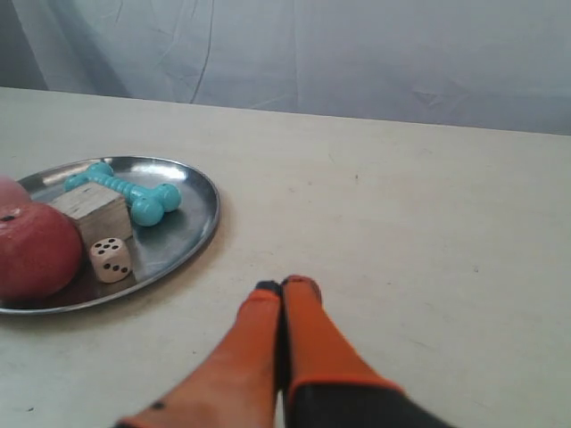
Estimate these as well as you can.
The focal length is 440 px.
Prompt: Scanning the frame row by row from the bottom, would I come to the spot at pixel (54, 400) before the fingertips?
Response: yes

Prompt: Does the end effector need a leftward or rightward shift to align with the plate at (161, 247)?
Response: left

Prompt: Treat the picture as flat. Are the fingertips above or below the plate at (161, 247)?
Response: below

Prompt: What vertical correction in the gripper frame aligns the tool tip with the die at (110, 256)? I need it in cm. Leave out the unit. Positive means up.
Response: -10.6

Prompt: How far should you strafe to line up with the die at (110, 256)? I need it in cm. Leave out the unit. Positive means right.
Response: -14.4

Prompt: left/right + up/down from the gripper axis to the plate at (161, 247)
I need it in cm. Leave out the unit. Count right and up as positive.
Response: -11.5, -12.3

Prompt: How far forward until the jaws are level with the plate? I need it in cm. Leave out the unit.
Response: 28.3

